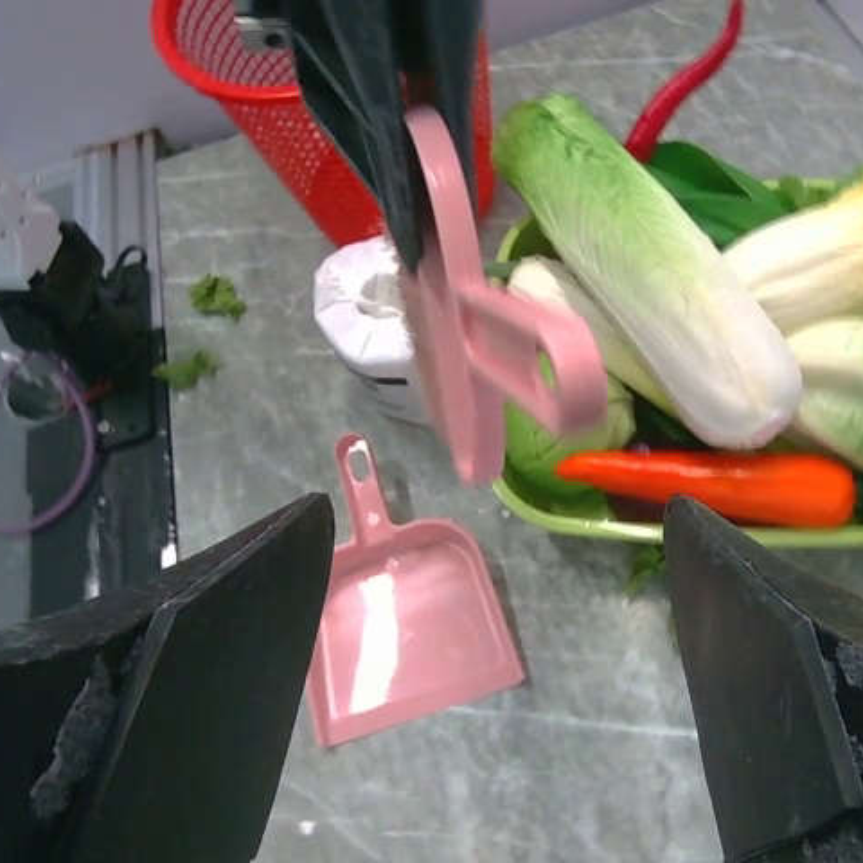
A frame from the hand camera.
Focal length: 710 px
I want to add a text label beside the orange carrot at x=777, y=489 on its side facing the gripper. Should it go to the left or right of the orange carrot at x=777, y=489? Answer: Left.
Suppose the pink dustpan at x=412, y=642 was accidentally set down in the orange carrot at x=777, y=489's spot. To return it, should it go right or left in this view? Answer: Left.
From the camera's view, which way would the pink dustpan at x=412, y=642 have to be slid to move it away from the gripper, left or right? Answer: Left.
